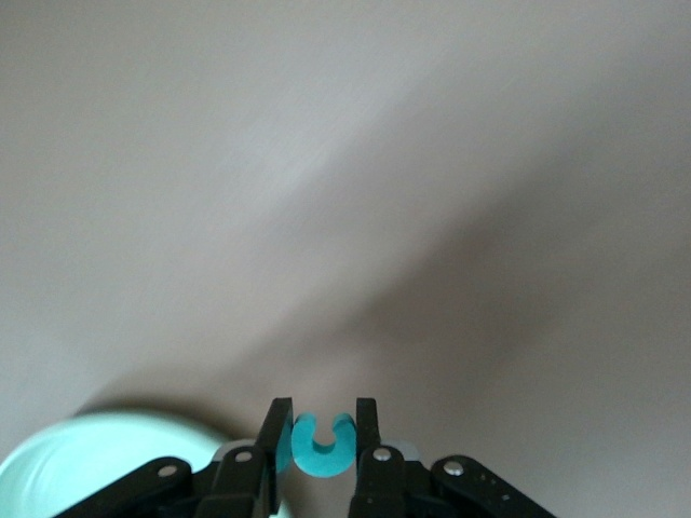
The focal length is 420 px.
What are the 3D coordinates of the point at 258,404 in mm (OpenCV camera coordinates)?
(-55, 86, 255)

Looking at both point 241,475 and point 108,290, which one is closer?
point 241,475

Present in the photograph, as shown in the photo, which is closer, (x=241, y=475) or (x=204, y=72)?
(x=241, y=475)

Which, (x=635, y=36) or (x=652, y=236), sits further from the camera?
(x=652, y=236)

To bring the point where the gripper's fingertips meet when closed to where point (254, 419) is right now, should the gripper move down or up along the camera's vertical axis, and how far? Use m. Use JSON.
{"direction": "down", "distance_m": 0.034}

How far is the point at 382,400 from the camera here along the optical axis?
252 millimetres

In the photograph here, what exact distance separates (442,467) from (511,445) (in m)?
0.17

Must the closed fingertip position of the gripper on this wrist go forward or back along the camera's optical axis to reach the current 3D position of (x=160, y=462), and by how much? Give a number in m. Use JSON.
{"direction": "back", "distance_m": 0.054}

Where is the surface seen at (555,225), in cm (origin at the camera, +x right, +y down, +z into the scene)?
(11.1, -2.1, 22.3)

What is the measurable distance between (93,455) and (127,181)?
0.17 meters

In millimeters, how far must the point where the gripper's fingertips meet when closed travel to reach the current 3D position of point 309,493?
134

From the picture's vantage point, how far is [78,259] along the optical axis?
240 millimetres

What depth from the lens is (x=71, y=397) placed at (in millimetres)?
261

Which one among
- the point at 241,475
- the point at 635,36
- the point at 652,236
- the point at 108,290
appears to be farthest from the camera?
the point at 108,290

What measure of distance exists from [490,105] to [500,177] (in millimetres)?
37

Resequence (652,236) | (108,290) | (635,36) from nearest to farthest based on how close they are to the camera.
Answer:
(635,36)
(652,236)
(108,290)

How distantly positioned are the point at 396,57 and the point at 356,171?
5.9 cm

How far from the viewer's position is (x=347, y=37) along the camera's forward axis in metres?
0.21

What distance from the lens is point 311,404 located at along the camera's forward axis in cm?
25.4

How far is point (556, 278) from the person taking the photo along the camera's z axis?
23.0 centimetres

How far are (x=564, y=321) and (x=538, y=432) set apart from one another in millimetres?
72

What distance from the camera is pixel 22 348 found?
0.26 meters

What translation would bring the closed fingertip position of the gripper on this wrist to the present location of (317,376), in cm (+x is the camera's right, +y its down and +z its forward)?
(-0.8, 0.5, 8.5)

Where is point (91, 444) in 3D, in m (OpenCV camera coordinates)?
(-0.161, 0.112, 0.258)

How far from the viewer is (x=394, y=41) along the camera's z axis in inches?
8.13

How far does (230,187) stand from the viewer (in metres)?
0.23
